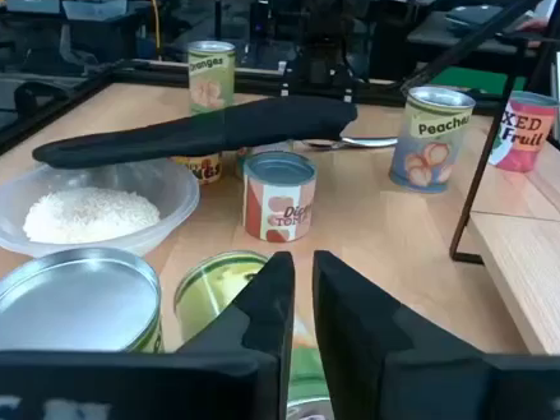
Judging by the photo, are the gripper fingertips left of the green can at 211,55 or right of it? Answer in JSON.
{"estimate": "right"}
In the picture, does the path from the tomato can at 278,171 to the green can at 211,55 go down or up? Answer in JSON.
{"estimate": "up"}
